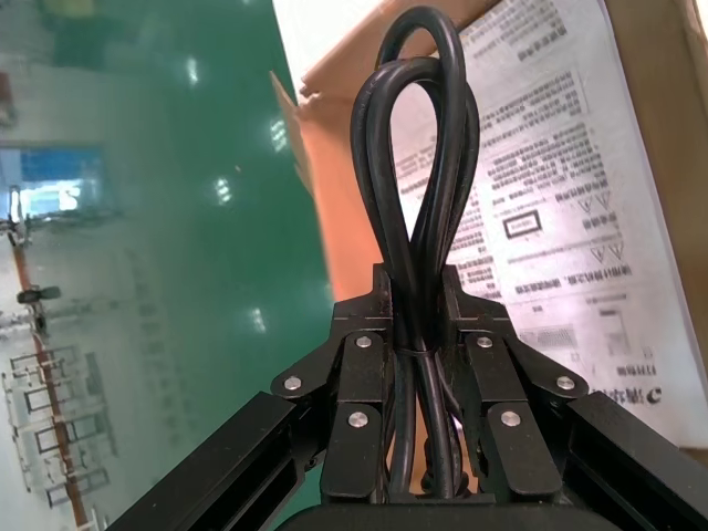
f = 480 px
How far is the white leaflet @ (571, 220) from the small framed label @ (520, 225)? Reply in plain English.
It's about 2.7 centimetres.
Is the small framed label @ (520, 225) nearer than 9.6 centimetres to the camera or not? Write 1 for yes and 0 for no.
0
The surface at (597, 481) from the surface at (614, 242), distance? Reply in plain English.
Roughly 14.2 centimetres in a straight line.
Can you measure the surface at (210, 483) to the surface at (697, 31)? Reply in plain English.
About 21.0 centimetres.
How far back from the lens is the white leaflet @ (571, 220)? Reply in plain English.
Roughly 21.8 centimetres.
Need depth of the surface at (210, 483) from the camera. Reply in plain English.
I'd estimate 8.1 centimetres.
